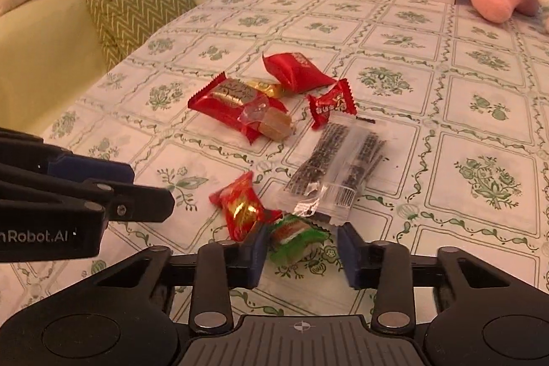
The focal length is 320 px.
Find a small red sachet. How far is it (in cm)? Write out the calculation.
Pixel: (331, 106)
Edges: (310, 111), (352, 95)
Span in pixels = √((352 − 310)² + (111 − 95)²) = 45 px
True span ≈ 3.6 cm
Depth = focal length × true span / span in pixels = 320 × 3.6 / 45 = 25.6 cm
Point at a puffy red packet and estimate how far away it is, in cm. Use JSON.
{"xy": [296, 71], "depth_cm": 25.5}
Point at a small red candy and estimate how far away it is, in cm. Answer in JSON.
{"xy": [242, 205], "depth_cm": 17.3}
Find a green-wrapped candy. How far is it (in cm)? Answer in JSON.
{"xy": [296, 236], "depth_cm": 16.3}
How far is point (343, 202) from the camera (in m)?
0.170
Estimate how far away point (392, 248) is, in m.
0.092
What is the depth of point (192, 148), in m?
0.240
